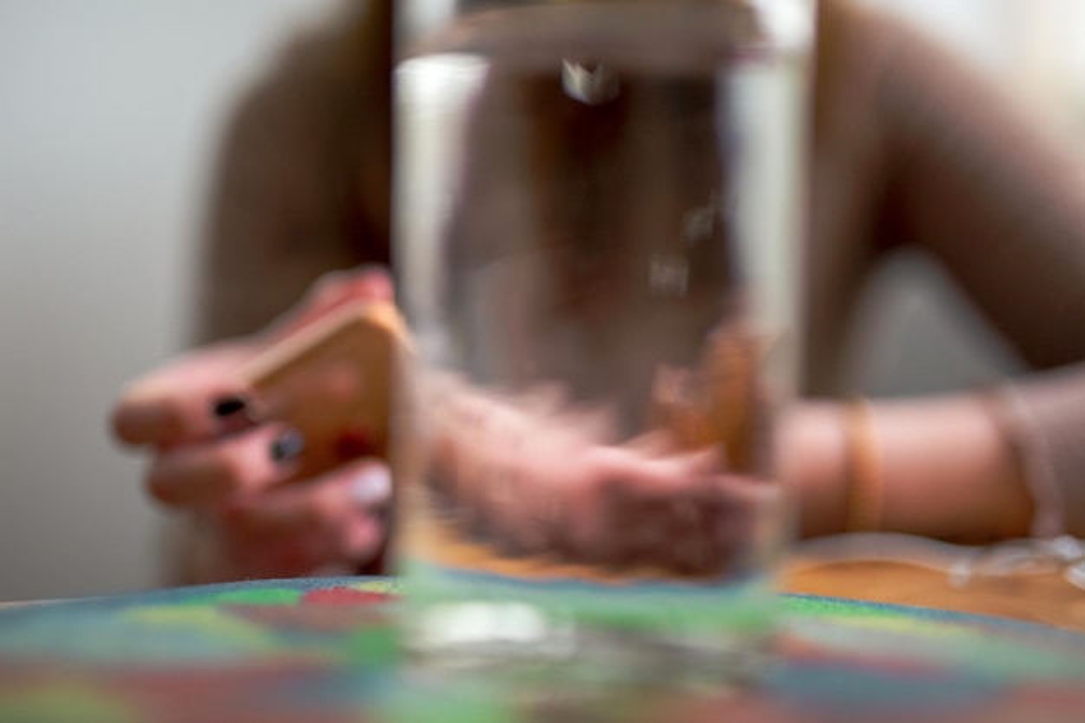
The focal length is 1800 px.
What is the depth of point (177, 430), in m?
0.611
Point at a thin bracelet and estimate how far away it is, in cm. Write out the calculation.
Location: (862, 468)
Edge pixels: (860, 397), (865, 531)
Size in pixels = √((865 − 860)² + (531 − 397)²) = 134 px
Physical size ≈ 5.8 cm
Distance from the camera = focal length × physical size / size in pixels = 1800 × 5.8 / 134 = 77.9 cm
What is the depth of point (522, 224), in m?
0.458
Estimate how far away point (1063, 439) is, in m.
0.766
